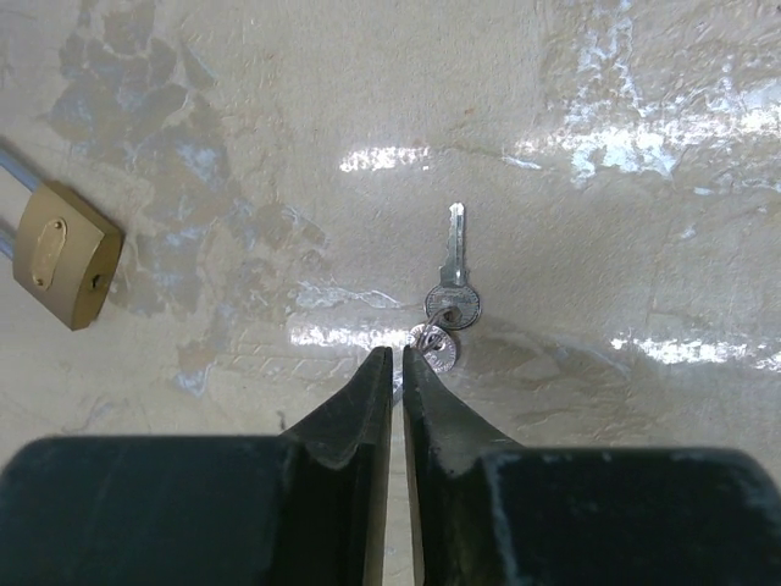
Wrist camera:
Prompt: From the wrist camera view, is the key at x=454, y=296 on the gripper's left side? True or false?
Response: false

Prompt: Is the padlock on the gripper's right or left side?
Response: left

Prompt: Depth estimate for the padlock, please. I need it in inches. A rough figure will do.
Response: 9 in

